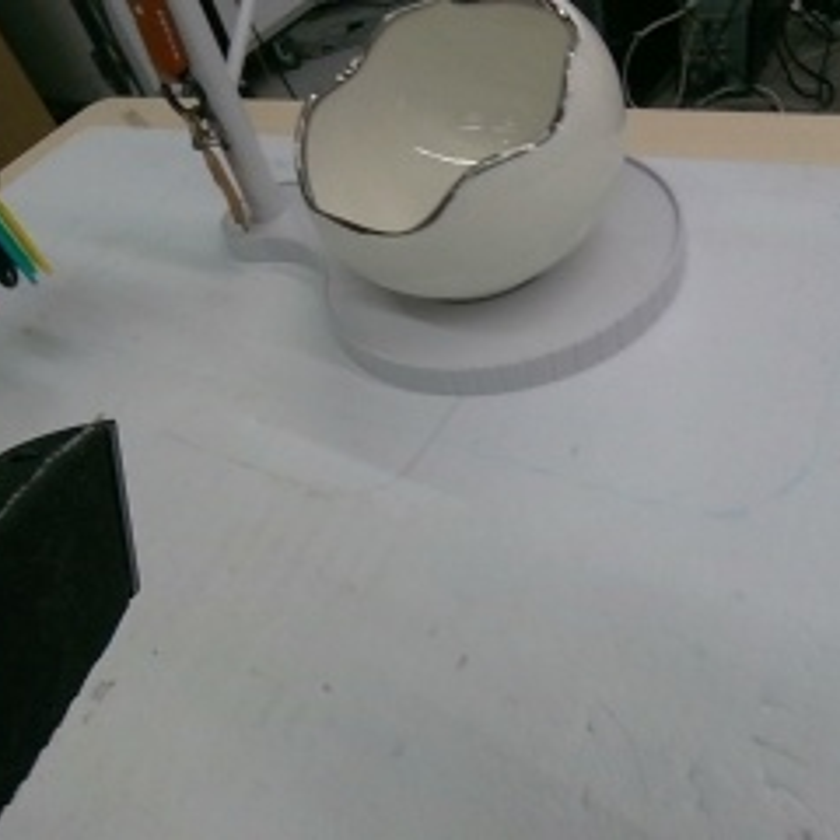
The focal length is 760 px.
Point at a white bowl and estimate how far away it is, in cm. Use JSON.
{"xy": [456, 141], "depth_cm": 35.7}
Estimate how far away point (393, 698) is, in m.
0.234
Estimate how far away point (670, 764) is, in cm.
20.2
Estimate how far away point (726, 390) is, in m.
0.279
